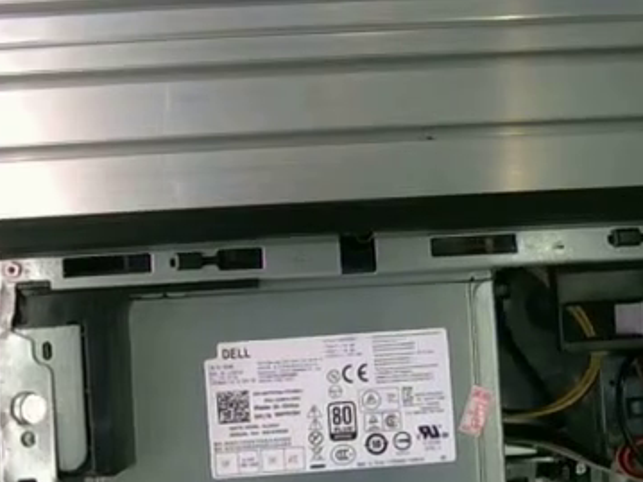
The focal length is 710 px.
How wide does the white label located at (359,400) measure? 0.042 metres.
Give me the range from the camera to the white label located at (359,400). 0.225 metres.
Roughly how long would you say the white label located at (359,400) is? 0.077 metres.
